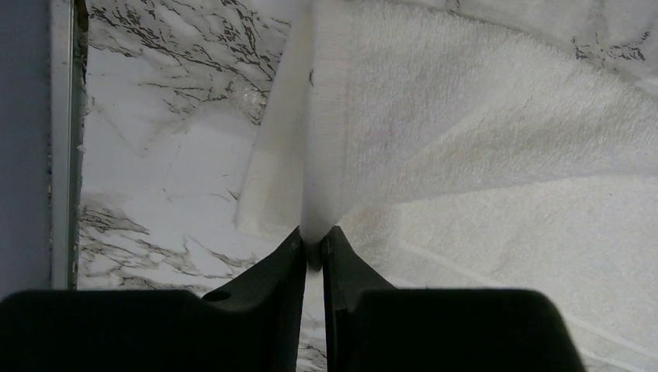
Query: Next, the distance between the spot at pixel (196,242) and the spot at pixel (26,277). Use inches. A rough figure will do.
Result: 6 inches
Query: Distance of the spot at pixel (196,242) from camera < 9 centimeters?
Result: no
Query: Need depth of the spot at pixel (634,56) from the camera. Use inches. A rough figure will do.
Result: 6 inches
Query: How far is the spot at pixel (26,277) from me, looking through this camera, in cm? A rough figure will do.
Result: 25 centimeters
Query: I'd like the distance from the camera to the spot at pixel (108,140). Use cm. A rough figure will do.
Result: 18 centimeters
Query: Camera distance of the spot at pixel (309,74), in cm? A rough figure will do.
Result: 16 centimeters
